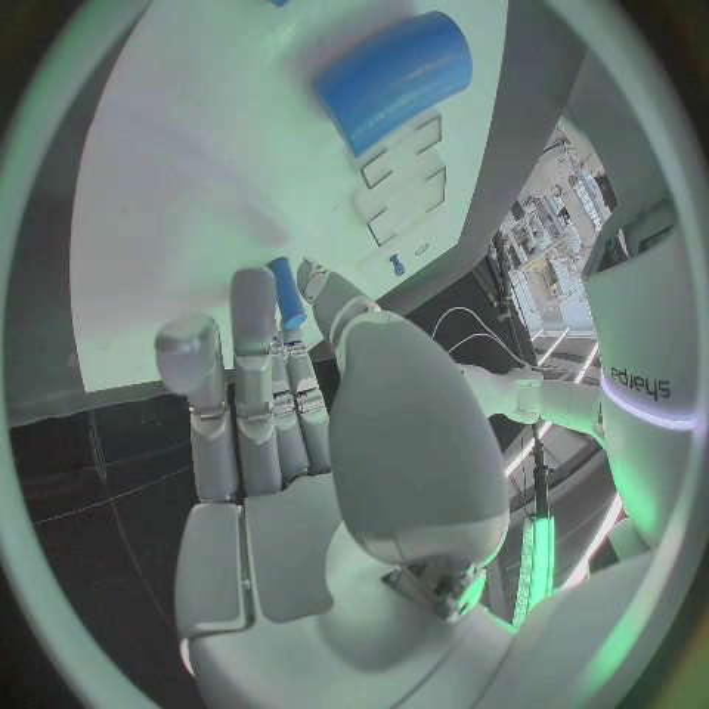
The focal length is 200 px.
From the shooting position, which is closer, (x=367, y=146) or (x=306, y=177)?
(x=367, y=146)

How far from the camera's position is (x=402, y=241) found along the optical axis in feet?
0.683

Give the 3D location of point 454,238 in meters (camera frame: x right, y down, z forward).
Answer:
(0.178, -0.154, 0.283)

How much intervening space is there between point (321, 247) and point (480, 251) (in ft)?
1.781

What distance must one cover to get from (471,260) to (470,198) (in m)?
0.393

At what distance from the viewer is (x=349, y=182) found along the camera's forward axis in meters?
0.113

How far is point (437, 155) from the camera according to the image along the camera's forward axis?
10.0cm

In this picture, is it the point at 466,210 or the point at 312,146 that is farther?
the point at 466,210

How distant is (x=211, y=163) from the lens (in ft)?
0.202

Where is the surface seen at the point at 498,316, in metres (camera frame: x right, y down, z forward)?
(0.588, -0.116, 0.639)

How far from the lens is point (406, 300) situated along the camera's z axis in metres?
0.515

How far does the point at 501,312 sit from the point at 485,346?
132 millimetres

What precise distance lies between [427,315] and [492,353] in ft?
0.960

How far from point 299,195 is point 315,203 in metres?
0.014

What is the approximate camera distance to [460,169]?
138mm

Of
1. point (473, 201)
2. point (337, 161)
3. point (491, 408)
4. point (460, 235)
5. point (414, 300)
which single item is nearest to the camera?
point (337, 161)

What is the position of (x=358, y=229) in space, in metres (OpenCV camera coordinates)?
(0.010, -0.087, 0.162)

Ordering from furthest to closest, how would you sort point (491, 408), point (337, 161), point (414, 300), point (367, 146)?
point (414, 300), point (491, 408), point (337, 161), point (367, 146)

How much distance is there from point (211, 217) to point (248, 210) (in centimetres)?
2.1

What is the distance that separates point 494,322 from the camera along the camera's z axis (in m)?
0.648

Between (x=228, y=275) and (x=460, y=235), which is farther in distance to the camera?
(x=460, y=235)

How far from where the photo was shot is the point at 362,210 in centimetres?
12.7

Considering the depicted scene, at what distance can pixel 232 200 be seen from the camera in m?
0.083
